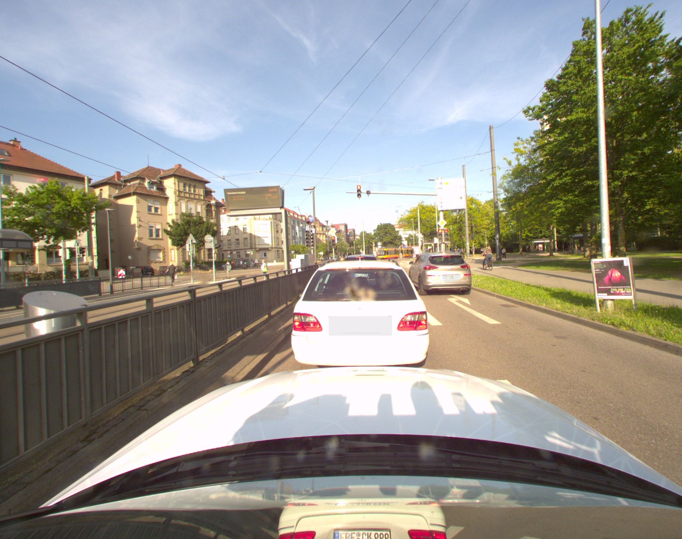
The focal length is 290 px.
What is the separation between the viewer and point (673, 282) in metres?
8.69

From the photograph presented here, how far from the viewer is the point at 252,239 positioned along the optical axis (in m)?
75.9

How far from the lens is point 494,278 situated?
44.8ft

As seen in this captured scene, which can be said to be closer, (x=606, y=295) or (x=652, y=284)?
(x=606, y=295)

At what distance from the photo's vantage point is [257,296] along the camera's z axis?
19.8ft

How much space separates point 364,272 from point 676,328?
5.51 m

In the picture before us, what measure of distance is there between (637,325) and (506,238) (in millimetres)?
80268

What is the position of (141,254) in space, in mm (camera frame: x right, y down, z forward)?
(-29868, -2318, 46476)

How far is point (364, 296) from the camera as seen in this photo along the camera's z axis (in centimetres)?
343

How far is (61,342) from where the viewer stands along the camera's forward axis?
6.78 m

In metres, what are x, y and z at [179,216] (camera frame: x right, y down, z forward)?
(-21.72, -7.13, 41.20)

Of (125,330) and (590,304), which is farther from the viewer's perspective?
(590,304)

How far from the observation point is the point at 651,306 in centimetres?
582

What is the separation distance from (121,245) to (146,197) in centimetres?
839

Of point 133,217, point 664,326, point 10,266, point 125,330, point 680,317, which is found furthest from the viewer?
point 133,217

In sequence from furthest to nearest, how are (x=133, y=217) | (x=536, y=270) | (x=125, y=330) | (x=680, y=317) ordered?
(x=133, y=217) → (x=536, y=270) → (x=680, y=317) → (x=125, y=330)

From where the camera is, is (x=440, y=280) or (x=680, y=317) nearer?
(x=680, y=317)

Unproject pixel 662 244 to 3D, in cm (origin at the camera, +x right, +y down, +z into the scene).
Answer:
(4907, -372, 4130)

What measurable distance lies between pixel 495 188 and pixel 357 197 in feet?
57.5

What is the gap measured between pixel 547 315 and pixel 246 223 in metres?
76.4

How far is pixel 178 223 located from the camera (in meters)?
49.3

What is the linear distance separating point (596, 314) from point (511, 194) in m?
18.3

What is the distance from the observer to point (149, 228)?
47645 millimetres
